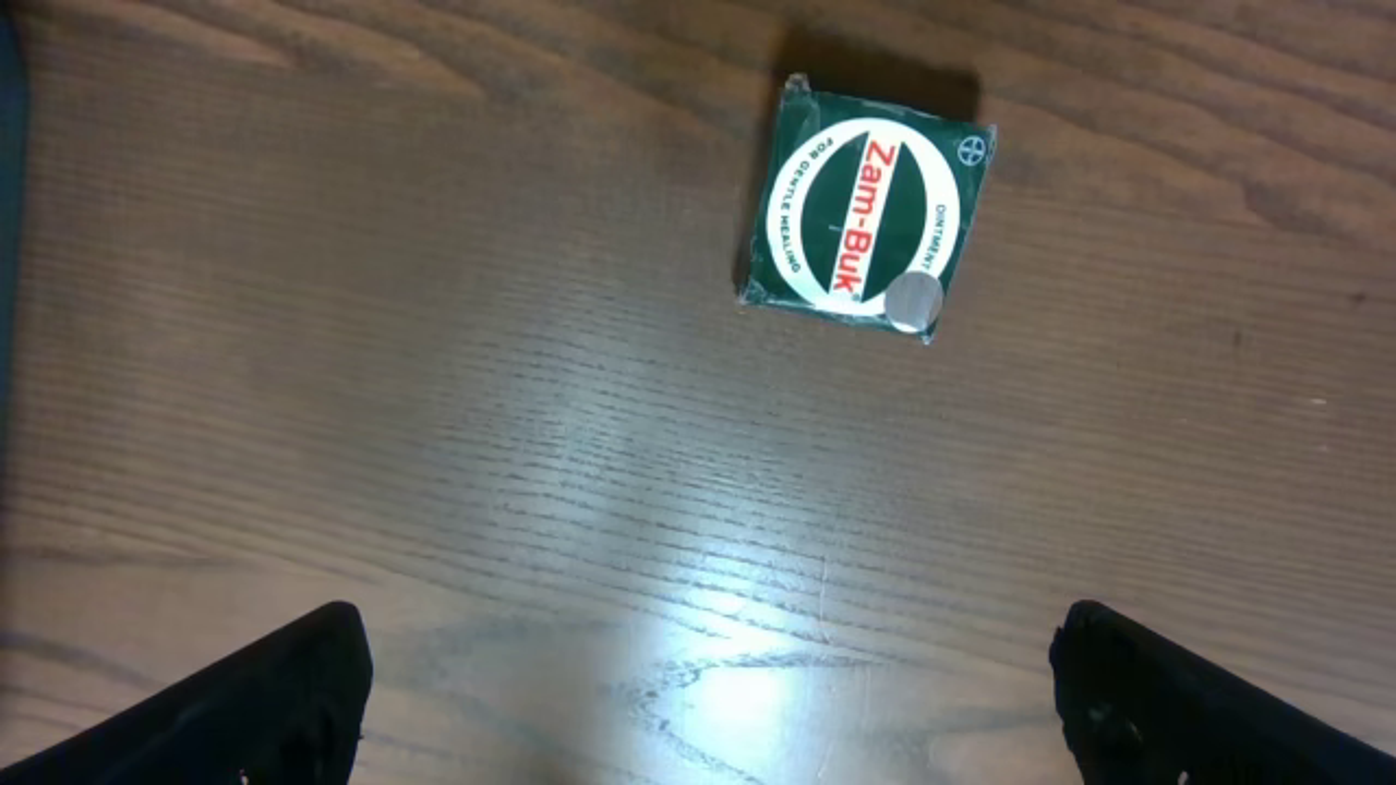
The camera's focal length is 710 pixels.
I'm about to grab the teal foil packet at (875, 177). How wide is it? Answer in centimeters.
My estimate is 6.0 cm.
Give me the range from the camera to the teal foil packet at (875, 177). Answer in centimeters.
I'd say 19.9 cm.
